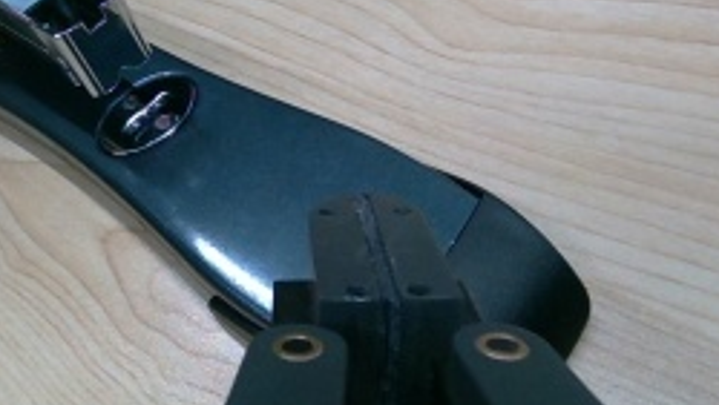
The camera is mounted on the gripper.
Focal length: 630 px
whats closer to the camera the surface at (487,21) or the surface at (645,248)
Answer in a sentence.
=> Between the surface at (487,21) and the surface at (645,248), the one more in the foreground is the surface at (645,248).
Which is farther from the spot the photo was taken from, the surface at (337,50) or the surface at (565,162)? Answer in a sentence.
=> Of the surface at (337,50) and the surface at (565,162), the more remote from the camera is the surface at (337,50).
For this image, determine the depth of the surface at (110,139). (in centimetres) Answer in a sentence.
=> The z-distance from the camera to the surface at (110,139) is 14.9 centimetres.
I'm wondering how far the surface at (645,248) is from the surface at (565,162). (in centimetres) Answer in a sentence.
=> The real-world distance between the surface at (565,162) and the surface at (645,248) is approximately 2.6 centimetres.
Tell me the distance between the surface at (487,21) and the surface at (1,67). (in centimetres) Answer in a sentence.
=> Measured in 3D, the distance from the surface at (487,21) to the surface at (1,67) is 13.9 centimetres.
